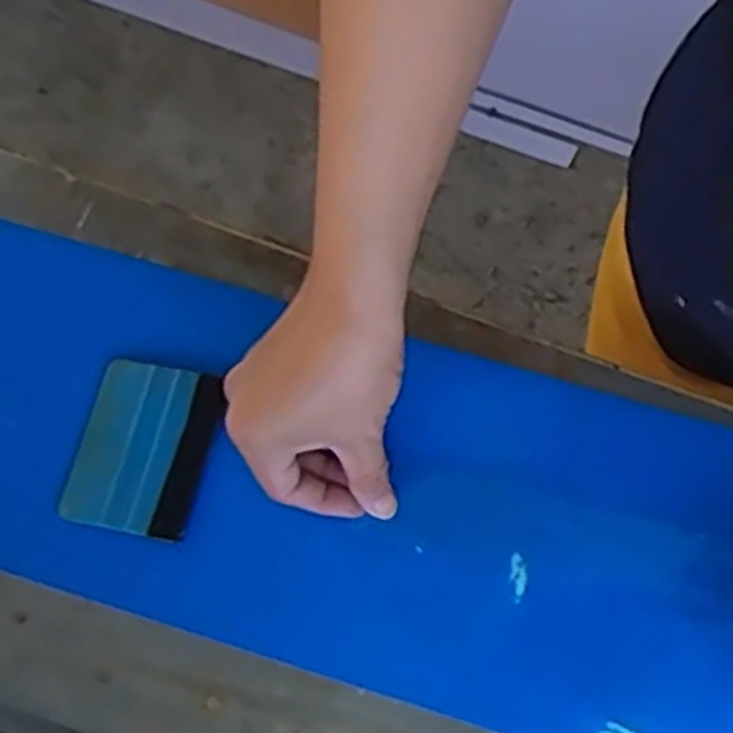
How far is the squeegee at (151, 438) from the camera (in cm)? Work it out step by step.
Edge pixels: (170, 366), (115, 531)
Actual span ≈ 9.7 cm
Span in pixels = √((170 − 115)² + (531 − 366)²) = 174 px
Focal length ≈ 950 px
Depth = focal length × actual span ÷ span in pixels = 950 × 9.7 ÷ 174 = 53.0 cm
